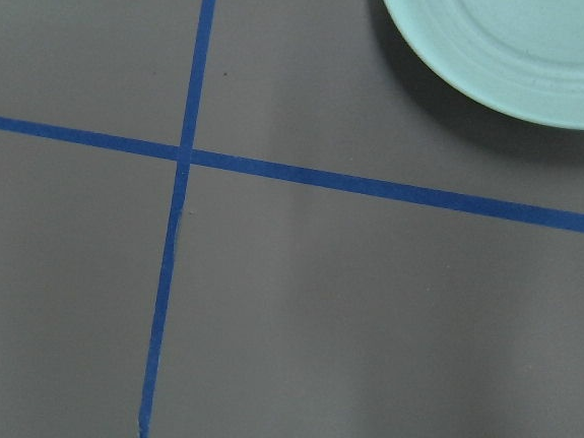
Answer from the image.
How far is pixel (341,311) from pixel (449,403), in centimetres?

8.5

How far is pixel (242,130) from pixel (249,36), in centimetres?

6.2

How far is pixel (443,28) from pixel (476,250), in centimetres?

12.8

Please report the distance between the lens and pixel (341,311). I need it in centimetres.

30.2

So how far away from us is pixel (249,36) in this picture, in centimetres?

31.2

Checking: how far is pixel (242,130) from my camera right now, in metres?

0.316

